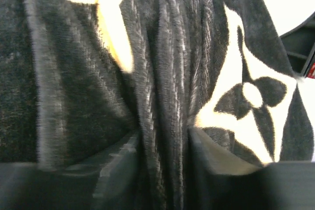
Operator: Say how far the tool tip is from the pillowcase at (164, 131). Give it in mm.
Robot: 45 mm
